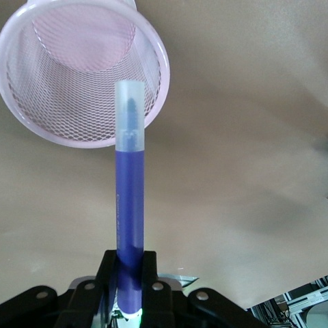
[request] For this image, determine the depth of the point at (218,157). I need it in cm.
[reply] 35.9 cm
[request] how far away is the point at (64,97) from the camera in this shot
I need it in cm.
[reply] 18.8 cm
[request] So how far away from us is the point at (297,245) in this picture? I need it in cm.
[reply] 67.9 cm
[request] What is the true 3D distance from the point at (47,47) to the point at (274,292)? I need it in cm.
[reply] 111.9 cm
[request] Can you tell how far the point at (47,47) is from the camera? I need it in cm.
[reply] 20.3 cm
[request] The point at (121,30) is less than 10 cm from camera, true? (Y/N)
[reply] N
